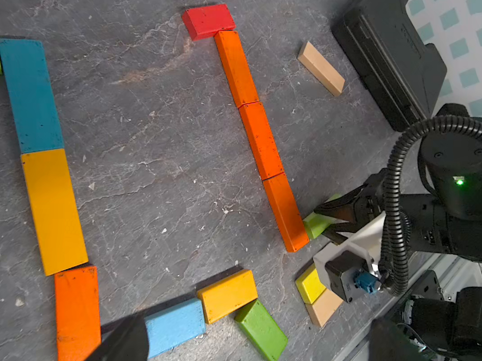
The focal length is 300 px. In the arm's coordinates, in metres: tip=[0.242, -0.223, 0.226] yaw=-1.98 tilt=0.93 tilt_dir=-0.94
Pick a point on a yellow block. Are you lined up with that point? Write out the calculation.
Yellow block: pixel (46, 169)
Spot straight below the gripper: (117, 288)
Offset right in the picture ≈ -0.067 m
Offset up in the picture ≈ 0.087 m
Picture right, in the arm's axes = (cos(yaw), sin(yaw)) = (cos(-1.98), sin(-1.98)) = (-0.398, -0.917)
Picture up, in the arm's axes = (-sin(yaw), cos(yaw)) = (0.917, -0.398)
Move = offset right × picture right + offset up × picture up = -0.067 × (-0.398, -0.917) + 0.087 × (0.917, -0.398) = (0.106, 0.027) m
Target = tip + move = (0.242, -0.223) + (0.106, 0.027) = (0.348, -0.196) m
Length of the move = √(0.106² + 0.027²) = 0.109 m
Lined up (within 0.02 m)? 0.109 ≥ 0.02, so no
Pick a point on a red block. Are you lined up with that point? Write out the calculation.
Red block: pixel (208, 19)
Spot straight below the gripper: (117, 288)
Offset right in the picture ≈ 0.064 m
Offset up in the picture ≈ 0.280 m
Picture right, in the arm's axes = (cos(yaw), sin(yaw)) = (cos(-1.98), sin(-1.98)) = (-0.398, -0.917)
Picture up, in the arm's axes = (-sin(yaw), cos(yaw)) = (0.917, -0.398)
Move = offset right × picture right + offset up × picture up = 0.064 × (-0.398, -0.917) + 0.280 × (0.917, -0.398) = (0.231, -0.170) m
Target = tip + move = (0.242, -0.223) + (0.231, -0.170) = (0.473, -0.393) m
Length of the move = √(0.231² + (-0.170)²) = 0.287 m
Lined up (within 0.02 m)? 0.287 ≥ 0.02, so no
